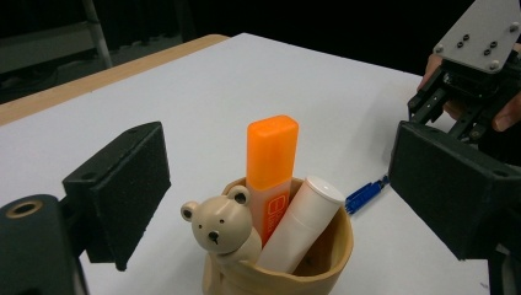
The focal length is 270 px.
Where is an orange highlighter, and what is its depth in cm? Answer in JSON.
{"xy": [274, 132], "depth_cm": 13.0}
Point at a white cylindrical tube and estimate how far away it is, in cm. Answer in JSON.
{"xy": [317, 202], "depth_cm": 14.0}
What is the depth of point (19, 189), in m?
0.245
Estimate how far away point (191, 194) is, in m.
0.253
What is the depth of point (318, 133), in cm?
34.4
